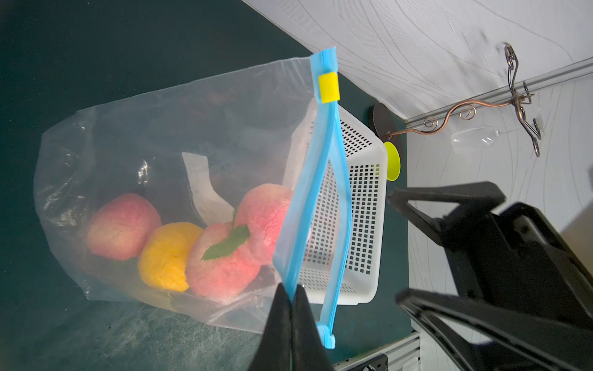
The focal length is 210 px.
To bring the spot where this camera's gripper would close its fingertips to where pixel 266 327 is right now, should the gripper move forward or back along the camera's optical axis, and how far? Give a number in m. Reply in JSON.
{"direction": "back", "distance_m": 0.026}

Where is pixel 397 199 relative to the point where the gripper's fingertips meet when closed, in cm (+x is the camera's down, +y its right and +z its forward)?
(-3.3, 10.0, 10.6)

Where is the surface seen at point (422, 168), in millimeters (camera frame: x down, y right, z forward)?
(-43, 481, 775)

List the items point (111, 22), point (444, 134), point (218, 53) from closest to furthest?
point (111, 22), point (218, 53), point (444, 134)

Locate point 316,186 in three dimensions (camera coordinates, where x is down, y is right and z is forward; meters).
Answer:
(0.003, 0.011, 0.098)

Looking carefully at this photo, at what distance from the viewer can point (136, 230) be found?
26.4cm

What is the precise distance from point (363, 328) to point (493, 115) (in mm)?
719

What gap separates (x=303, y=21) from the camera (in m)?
0.472

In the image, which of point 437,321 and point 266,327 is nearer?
point 266,327

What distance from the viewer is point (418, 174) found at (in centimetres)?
78.2

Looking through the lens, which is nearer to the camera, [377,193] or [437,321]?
[437,321]

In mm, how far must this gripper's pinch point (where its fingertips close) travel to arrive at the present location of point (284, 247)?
22

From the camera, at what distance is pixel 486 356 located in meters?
0.139

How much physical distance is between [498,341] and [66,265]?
0.423 m

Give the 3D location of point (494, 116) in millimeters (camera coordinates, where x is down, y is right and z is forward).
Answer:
(-187, 628, 646)

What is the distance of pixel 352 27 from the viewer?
47.8 centimetres

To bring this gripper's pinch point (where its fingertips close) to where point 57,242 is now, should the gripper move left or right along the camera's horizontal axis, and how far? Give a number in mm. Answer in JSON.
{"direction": "left", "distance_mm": 289}

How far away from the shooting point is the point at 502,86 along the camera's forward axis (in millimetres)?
630

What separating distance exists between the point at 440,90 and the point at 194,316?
2.775ft

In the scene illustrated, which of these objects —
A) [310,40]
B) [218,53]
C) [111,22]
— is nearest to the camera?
[111,22]

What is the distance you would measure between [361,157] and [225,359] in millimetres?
481

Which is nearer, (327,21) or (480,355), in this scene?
(480,355)

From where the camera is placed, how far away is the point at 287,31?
1.635 feet

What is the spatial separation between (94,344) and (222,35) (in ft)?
1.608

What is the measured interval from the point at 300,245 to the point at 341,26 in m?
0.537

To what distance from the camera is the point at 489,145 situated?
2.128 ft

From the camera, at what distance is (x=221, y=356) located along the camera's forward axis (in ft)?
1.139
